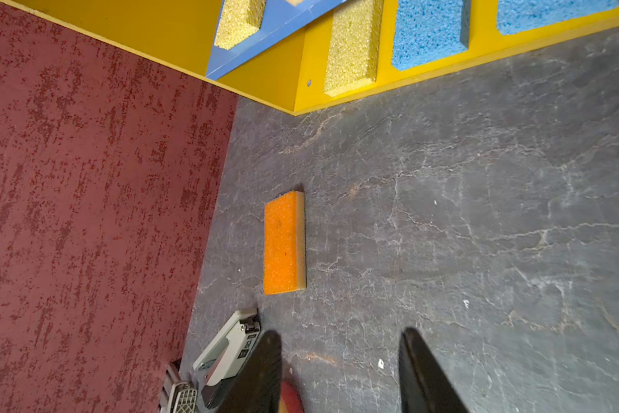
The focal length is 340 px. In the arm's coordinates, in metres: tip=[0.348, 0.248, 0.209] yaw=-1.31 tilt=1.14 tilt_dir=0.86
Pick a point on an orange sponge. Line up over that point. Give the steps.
Orange sponge: pixel (285, 264)
Spot straight below the gripper: (576, 330)
Gap right in the image ≈ -0.295 m
Gap up in the image ≈ 0.057 m
Image right, in the arm's axes = (cos(yaw), sin(yaw)) = (cos(-1.31), sin(-1.31)) = (0.258, -0.966)
Image up, in the arm's axes = (-sin(yaw), cos(yaw)) = (0.966, 0.258)
Move = gap right × image right + gap up × image up = -0.295 × (0.258, -0.966) + 0.057 × (0.966, 0.258) = (-0.021, 0.300) m
New position = tip + move = (0.348, 0.248) + (-0.021, 0.300) = (0.327, 0.548) m
Distance to move = √((-0.021)² + 0.300²) = 0.301 m
Lined up already (within 0.02 m)? 0.301 ≥ 0.02, so no
